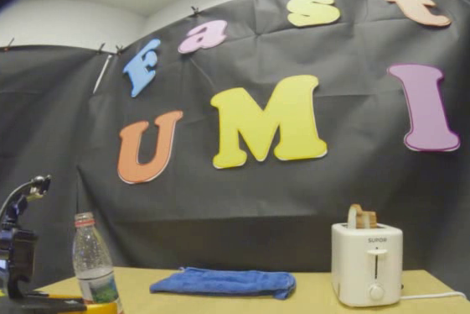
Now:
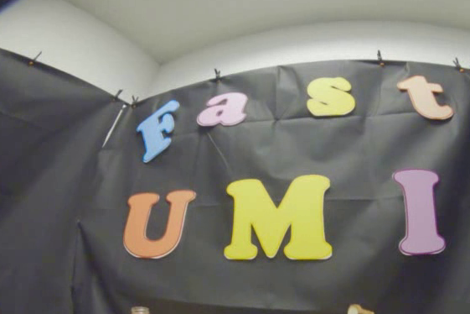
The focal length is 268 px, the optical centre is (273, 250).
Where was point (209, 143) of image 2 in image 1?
[191, 67]
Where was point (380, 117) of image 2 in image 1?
[370, 23]
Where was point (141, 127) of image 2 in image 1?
[126, 68]
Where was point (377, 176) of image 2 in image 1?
[372, 73]
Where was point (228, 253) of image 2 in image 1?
[217, 162]
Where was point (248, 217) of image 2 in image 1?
[234, 123]
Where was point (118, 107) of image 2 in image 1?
[103, 58]
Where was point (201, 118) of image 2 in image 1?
[182, 47]
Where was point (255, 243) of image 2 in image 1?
[243, 148]
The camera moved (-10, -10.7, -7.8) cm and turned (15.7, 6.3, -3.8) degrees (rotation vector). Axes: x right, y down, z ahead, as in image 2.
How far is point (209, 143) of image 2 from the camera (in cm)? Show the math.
Match in image 1: (191, 67)
Lens distortion: too large to triangulate
Estimated depth: about 102.1 cm
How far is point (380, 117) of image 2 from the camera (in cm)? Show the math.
Match in image 1: (370, 23)
Lens distortion: too large to triangulate
Estimated depth: about 85.5 cm
